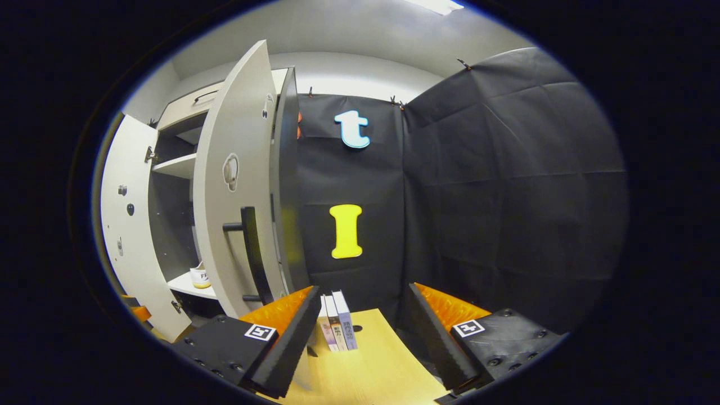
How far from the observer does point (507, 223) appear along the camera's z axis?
46.8cm

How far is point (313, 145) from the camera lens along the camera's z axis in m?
0.825

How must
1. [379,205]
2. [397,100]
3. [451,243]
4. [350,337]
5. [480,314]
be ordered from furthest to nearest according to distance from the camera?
[397,100] → [379,205] → [451,243] → [350,337] → [480,314]

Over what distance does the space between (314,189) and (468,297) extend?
2.948 ft

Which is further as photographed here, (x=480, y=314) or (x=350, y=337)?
(x=350, y=337)

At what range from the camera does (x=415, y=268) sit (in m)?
0.901

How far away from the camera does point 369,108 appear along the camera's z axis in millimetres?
969

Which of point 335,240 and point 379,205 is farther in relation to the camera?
point 379,205

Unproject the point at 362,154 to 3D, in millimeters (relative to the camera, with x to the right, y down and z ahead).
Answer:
(12, -318, 920)

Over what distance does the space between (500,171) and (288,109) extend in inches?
28.85

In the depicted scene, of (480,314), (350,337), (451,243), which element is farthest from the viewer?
(451,243)

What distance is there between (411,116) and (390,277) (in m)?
1.083

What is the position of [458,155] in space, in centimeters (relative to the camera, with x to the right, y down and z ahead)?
(42.1, -25.1, 66.1)

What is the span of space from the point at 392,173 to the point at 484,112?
61.9cm

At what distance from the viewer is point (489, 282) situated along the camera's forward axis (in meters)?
0.508

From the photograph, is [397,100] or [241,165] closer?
[241,165]

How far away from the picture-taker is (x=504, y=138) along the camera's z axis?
442mm

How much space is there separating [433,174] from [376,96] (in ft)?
2.469

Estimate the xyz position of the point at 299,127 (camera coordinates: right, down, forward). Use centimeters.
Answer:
(-31.4, -46.8, 80.7)

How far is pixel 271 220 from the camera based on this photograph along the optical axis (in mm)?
352

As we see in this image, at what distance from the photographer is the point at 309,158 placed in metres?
0.813

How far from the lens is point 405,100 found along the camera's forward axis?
3.489ft

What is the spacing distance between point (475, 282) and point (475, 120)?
2.485 ft
